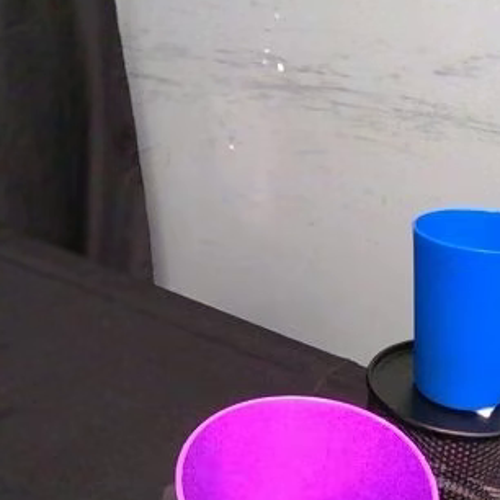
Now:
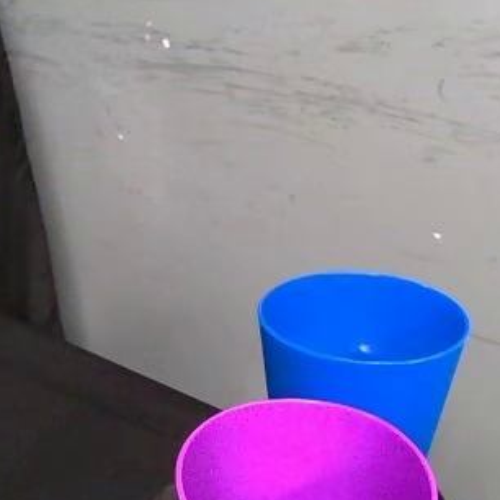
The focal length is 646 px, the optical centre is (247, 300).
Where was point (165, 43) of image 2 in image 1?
[280, 67]
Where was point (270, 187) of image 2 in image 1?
[365, 191]
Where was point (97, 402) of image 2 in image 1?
[233, 344]
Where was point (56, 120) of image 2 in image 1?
[173, 132]
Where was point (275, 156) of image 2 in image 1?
[371, 164]
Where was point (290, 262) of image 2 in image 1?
[379, 258]
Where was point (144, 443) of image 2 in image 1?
[275, 373]
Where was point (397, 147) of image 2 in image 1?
[482, 156]
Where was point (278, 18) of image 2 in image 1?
[382, 47]
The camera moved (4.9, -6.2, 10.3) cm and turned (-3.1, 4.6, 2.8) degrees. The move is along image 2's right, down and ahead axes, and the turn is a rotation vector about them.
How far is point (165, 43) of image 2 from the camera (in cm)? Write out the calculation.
Same point in image 1: (280, 67)
Lens distortion: small
Without the rotation = (280, 67) rotated by (3.1, -4.6, -2.8) degrees = (216, 27)
Disparity in x = 216 - 165 = 51 px
Pixels from centre = 216 - 247 = -31 px
Depth = (focal length · move right - pixels from centre · move ahead) / disparity = (646 · 4.9 - (-31) · 10.3) / 51 = (3165.4 - (-319.3)) / 51 = 3484.7 / 51 = 68.3 cm
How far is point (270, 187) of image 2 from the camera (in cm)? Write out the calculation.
Same point in image 1: (365, 191)
Lens distortion: small
Without the rotation = (365, 191) rotated by (3.1, -4.6, -2.8) degrees = (307, 152)
Disparity in x = 307 - 270 = 37 px
Pixels from centre = 307 - 247 = 60 px
Depth = (focal length · move right - pixels from centre · move ahead) / disparity = (646 · 4.9 - 60 · 10.3) / 37 = (3165.4 - 618) / 37 = 2547.4 / 37 = 68.8 cm
